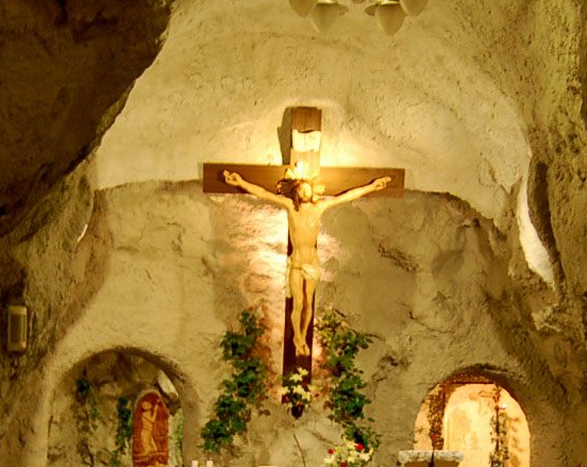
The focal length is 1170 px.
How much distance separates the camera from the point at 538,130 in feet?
34.7

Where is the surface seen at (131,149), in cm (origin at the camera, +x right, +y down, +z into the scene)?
(-181, -94, 1313)

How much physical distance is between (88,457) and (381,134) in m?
7.07

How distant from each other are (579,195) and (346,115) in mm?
4459

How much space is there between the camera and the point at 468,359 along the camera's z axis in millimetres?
13855

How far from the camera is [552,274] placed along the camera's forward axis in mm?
12136

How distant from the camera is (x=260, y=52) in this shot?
13318 mm

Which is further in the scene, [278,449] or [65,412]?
[65,412]

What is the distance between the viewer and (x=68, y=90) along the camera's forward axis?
6.34 meters

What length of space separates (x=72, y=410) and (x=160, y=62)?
665 cm

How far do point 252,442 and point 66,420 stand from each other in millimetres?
4858

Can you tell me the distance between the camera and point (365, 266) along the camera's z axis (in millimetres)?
13878

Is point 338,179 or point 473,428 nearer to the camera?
point 338,179

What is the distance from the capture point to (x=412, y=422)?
13.7 meters

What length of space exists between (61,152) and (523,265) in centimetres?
698

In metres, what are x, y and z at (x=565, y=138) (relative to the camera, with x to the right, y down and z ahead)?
(2.32, -0.81, 9.91)

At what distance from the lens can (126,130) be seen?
13104 mm

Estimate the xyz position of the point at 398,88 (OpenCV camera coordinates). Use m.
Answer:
(1.22, -1.69, 13.61)

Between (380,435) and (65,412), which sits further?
(65,412)

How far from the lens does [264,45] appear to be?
13.3m

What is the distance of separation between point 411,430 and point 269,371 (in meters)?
1.79
